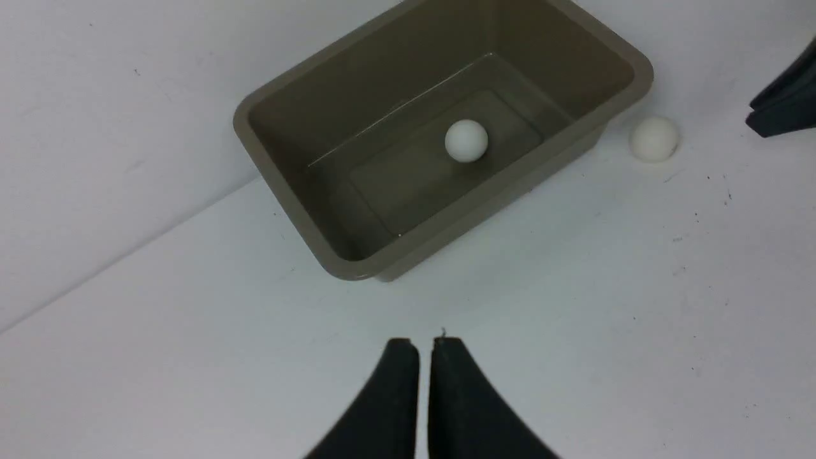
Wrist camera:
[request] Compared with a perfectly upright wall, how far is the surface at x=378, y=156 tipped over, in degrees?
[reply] Around 90 degrees.
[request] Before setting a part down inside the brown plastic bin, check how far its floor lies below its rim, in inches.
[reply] Around 4in.
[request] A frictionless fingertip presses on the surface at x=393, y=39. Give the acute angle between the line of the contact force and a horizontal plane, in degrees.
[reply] Around 3 degrees.
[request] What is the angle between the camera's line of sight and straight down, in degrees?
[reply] Around 32 degrees.
